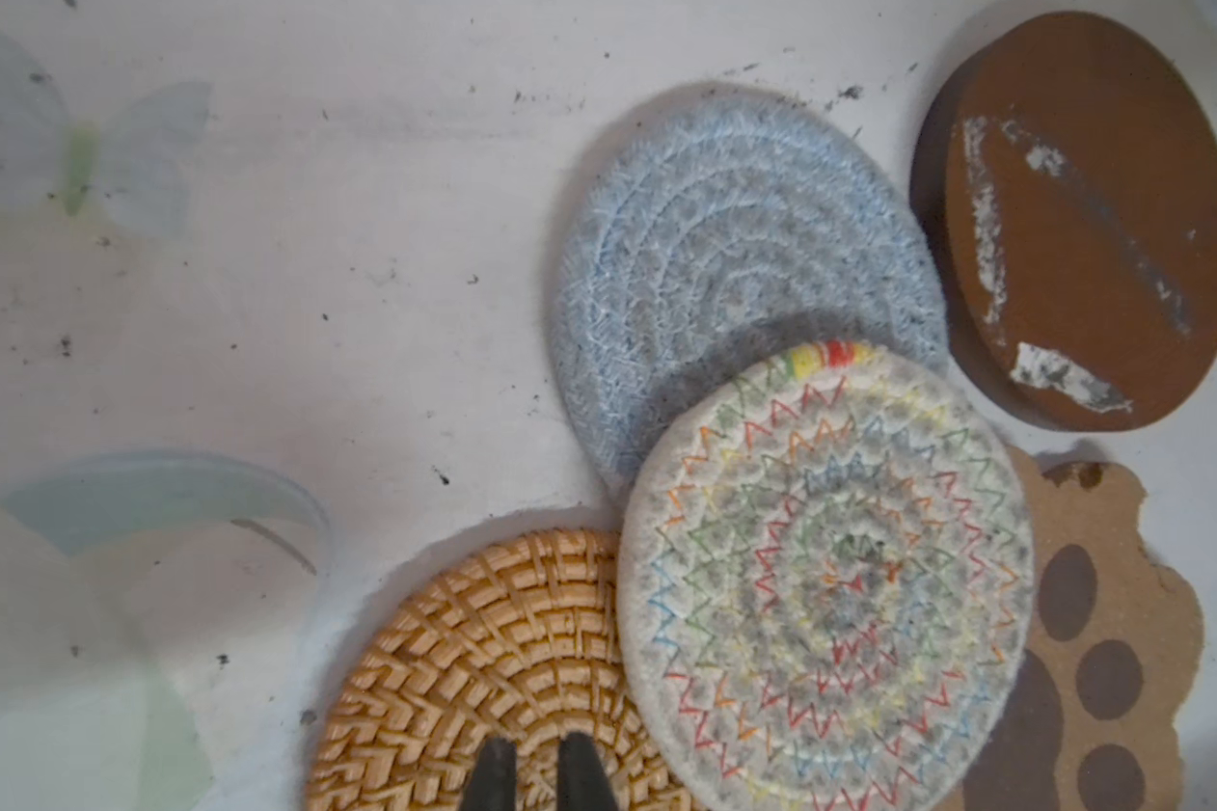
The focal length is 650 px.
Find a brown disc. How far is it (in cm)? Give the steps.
Pixel: (1068, 174)
Edge pixels: (1024, 23), (1134, 427)
Apparent size = √((1134 - 1024)² + (427 - 23)²) = 419 px
Physical size ≈ 10.8 cm
Depth = focal length · physical size / apparent size = 650 · 10.8 / 419 = 16.8 cm
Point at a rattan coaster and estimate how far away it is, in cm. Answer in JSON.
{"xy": [496, 656], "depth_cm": 13.5}
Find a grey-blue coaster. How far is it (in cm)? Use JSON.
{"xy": [746, 242], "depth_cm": 15.6}
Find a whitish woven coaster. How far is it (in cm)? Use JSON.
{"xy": [829, 527], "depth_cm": 14.9}
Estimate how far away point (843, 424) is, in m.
0.151
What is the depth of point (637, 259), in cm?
14.8
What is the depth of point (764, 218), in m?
0.157
